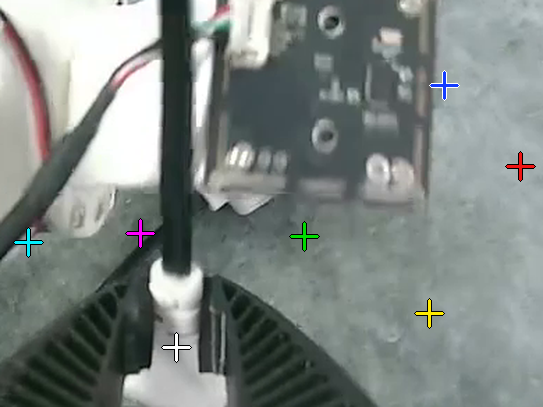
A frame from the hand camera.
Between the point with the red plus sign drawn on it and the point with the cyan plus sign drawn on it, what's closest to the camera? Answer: The point with the cyan plus sign drawn on it
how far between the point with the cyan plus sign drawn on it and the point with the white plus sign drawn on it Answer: 0.122 metres
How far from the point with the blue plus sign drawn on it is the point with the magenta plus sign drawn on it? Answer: 0.140 metres
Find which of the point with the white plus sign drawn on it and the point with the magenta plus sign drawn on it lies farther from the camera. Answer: The point with the magenta plus sign drawn on it
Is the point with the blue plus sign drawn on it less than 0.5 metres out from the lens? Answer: Yes
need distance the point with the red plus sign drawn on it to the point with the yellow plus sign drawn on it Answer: 0.073 metres
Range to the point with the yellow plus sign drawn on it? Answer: 0.246 metres
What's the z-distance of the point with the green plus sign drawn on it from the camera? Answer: 0.244 metres
